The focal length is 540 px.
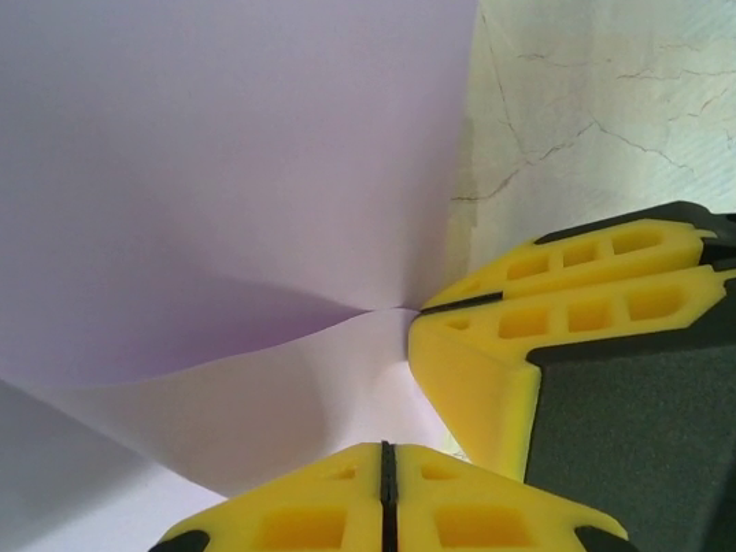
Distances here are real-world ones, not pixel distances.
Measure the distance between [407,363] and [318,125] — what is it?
6.6 centimetres

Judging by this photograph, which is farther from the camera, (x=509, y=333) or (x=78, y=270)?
(x=509, y=333)

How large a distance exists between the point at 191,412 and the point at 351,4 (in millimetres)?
76

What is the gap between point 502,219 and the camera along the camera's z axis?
14.3 cm

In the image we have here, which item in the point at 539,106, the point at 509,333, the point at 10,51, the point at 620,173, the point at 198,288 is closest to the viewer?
the point at 10,51

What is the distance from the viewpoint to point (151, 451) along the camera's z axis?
0.306 ft

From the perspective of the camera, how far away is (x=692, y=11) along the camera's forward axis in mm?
182

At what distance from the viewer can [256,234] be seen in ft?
0.307

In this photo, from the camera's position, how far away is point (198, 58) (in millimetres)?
77

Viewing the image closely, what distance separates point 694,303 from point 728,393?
0.016 metres

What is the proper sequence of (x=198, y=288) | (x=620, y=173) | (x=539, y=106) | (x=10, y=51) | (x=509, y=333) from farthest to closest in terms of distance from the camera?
(x=620, y=173) → (x=539, y=106) → (x=509, y=333) → (x=198, y=288) → (x=10, y=51)

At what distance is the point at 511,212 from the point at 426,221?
3.5 cm

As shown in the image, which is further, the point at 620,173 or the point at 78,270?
the point at 620,173

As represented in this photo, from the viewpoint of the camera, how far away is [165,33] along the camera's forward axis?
7.3 cm

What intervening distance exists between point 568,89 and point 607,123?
30 mm

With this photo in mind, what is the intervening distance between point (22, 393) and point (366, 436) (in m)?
0.078

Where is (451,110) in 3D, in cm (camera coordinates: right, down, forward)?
(1.8, -3.6, 11.6)

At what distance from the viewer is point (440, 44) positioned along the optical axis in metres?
0.108

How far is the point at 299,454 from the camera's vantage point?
0.387ft

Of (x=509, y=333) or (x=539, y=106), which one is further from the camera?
(x=539, y=106)

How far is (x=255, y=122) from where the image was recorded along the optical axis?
86 millimetres

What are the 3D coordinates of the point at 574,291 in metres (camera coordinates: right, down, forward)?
(0.042, 0.003, 0.107)

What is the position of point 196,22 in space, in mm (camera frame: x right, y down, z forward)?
(-24, -36, 75)
